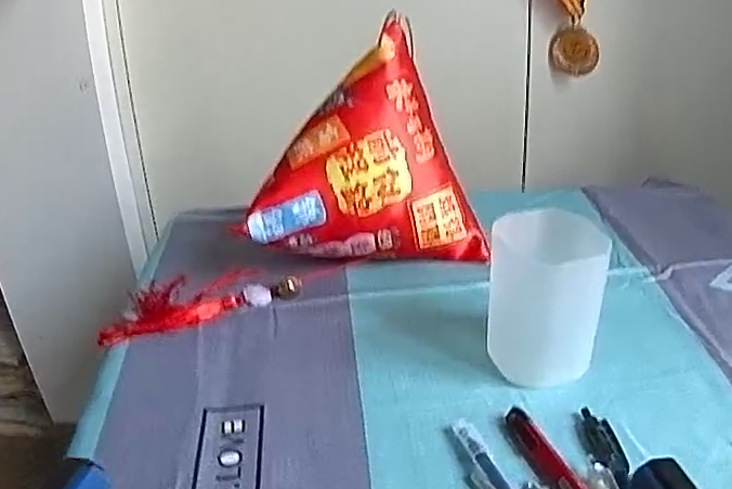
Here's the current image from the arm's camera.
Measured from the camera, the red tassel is 49.3cm away.
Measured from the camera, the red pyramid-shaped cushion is 49.7cm away.
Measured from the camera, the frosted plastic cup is 38.5cm away.
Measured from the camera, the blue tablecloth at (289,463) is 37.1cm away.
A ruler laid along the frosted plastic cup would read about 11.8cm.
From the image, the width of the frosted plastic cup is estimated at 7.2cm.
